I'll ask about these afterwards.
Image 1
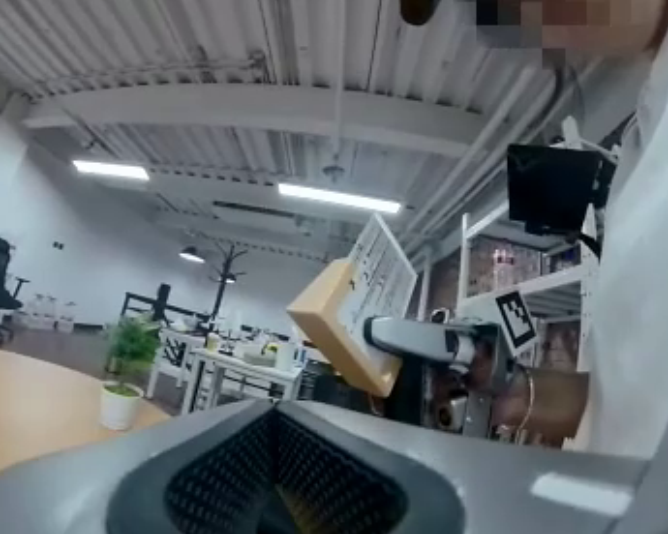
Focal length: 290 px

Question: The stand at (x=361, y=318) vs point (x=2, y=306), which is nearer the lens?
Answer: The stand at (x=361, y=318).

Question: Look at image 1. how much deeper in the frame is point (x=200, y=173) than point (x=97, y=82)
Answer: About 5.9 feet.

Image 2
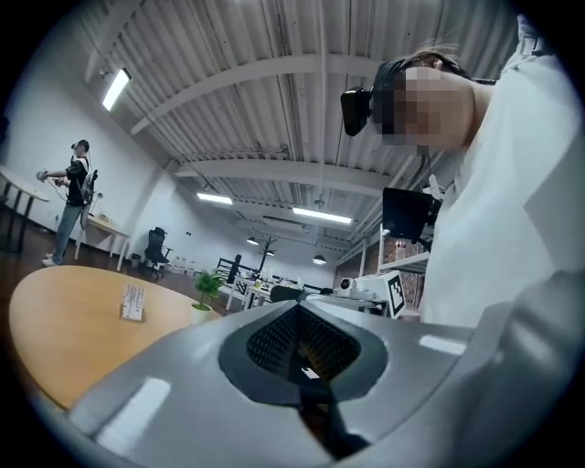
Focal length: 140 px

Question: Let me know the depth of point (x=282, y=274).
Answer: About 17.1 feet.

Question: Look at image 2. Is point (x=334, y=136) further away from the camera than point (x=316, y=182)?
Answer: No.

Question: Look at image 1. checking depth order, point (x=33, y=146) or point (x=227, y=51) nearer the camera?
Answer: Point (x=227, y=51).

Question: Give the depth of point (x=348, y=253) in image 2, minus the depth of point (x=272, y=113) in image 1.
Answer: 8.9 feet.

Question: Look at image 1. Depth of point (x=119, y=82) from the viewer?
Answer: About 7.2 feet.

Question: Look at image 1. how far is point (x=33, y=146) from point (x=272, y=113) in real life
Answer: About 12.5 feet.

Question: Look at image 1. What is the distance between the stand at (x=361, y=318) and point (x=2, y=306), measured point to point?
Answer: About 13.7 feet.

